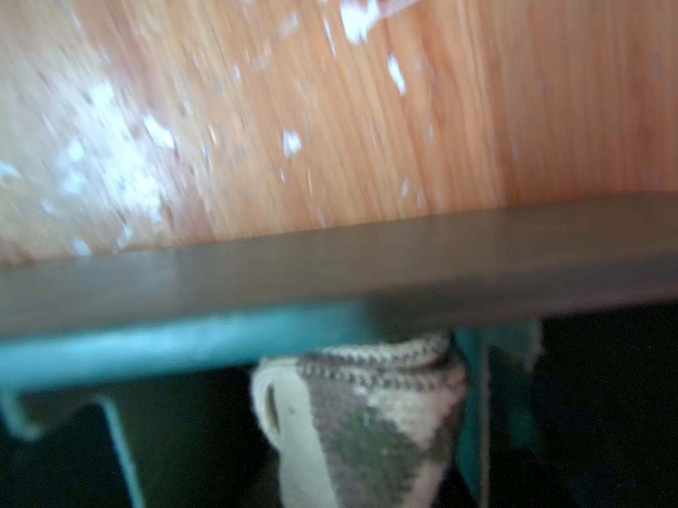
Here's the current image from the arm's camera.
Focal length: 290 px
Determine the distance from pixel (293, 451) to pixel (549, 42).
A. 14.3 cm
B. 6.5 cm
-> A. 14.3 cm
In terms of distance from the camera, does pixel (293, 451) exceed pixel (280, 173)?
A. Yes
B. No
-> B. No
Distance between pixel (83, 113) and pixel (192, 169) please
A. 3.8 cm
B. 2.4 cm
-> A. 3.8 cm
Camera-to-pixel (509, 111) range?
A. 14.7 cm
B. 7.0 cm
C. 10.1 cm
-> C. 10.1 cm
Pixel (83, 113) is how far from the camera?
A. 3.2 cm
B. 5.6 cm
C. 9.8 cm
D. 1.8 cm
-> C. 9.8 cm
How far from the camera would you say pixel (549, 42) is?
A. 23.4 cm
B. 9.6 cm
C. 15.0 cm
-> B. 9.6 cm
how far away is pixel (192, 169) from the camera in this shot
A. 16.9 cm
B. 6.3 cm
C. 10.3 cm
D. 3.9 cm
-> C. 10.3 cm
